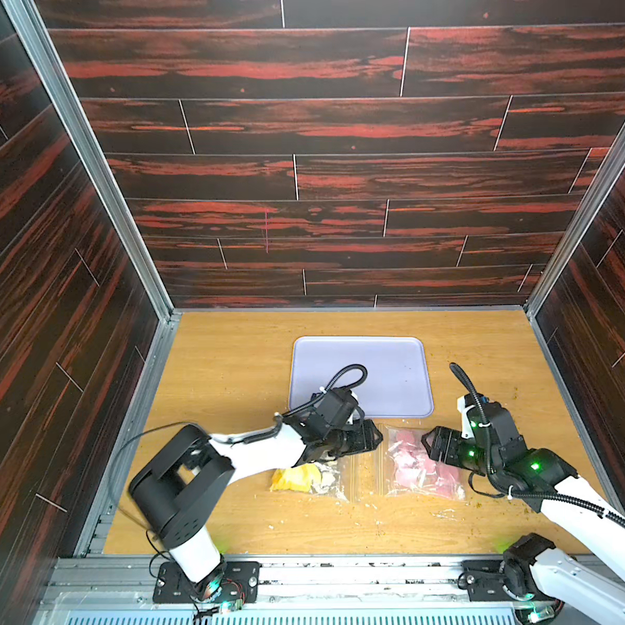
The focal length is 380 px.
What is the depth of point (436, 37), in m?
0.696
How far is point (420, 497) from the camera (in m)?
0.856
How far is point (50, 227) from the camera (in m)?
0.755
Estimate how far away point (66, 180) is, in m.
0.804
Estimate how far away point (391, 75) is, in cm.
74.0
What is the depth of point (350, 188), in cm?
92.4
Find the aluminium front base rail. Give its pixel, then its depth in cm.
(300, 589), 75.6 cm
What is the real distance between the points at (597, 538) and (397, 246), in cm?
79.0
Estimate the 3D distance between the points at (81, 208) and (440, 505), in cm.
103.4
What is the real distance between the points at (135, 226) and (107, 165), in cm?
16.2
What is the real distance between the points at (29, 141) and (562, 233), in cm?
123.9
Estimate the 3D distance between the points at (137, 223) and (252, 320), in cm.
41.0
